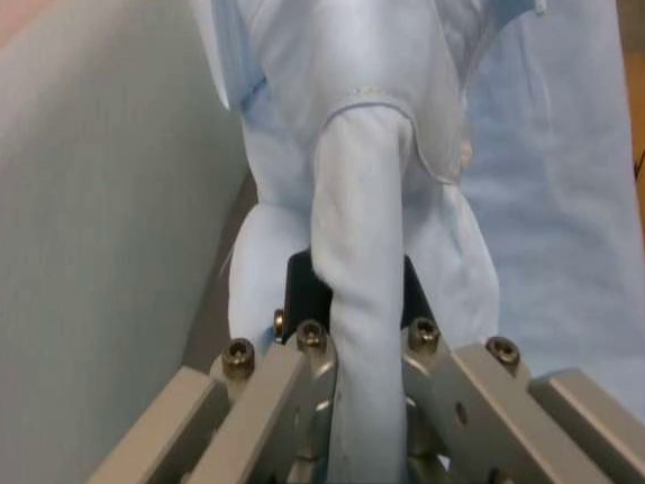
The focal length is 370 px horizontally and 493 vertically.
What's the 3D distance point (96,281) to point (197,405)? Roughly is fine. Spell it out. Forty-six centimetres.
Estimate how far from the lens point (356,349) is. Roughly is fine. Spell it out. Nine centimetres.
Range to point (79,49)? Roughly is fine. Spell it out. Forty-six centimetres.
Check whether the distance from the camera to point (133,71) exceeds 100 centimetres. Nope.
